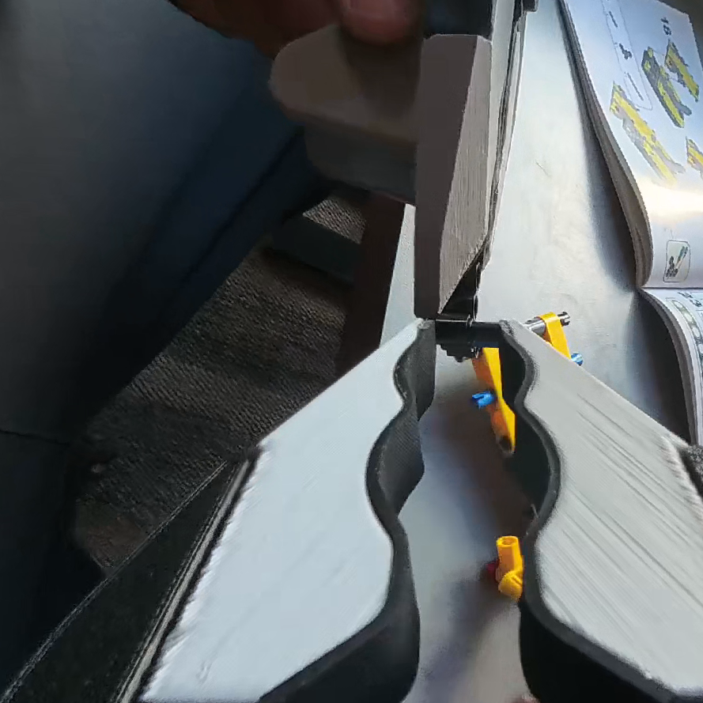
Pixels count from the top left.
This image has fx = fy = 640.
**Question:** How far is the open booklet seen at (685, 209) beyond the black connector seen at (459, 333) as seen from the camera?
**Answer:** 13.8 cm

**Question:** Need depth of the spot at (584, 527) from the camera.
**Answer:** 7.7 cm

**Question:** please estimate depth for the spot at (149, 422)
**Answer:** 84.3 cm

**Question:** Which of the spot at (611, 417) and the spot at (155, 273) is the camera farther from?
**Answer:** the spot at (155, 273)

